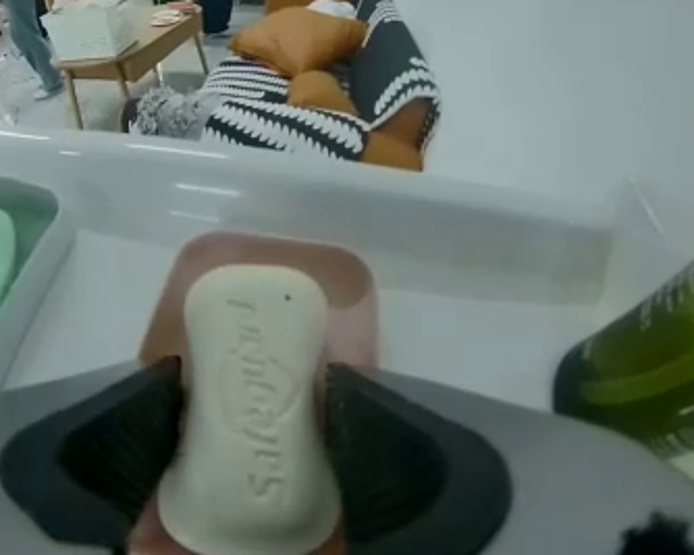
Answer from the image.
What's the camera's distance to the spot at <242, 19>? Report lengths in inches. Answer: 84.5 inches.
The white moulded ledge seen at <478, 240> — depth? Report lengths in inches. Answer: 6.0 inches.
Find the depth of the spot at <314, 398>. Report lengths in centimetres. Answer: 10.0 centimetres.
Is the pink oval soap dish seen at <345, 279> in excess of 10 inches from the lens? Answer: No.
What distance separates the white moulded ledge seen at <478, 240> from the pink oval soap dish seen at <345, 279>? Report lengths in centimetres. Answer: 6.9 centimetres.
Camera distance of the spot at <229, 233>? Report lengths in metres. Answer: 0.125 metres.
